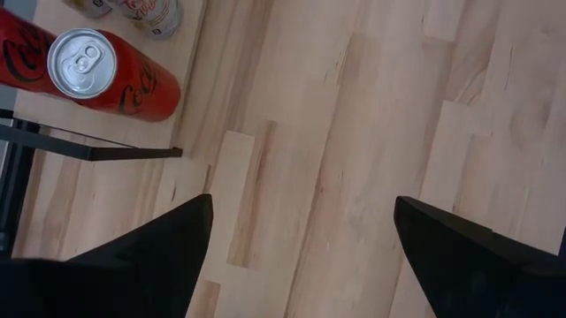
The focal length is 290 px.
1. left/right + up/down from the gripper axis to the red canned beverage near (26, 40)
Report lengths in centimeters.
23.2 centimeters left and 7.0 centimeters up
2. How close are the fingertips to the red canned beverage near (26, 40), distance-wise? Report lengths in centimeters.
29.5 centimeters
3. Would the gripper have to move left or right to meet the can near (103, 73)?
Left
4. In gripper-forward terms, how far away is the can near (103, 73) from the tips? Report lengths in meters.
0.127 meters
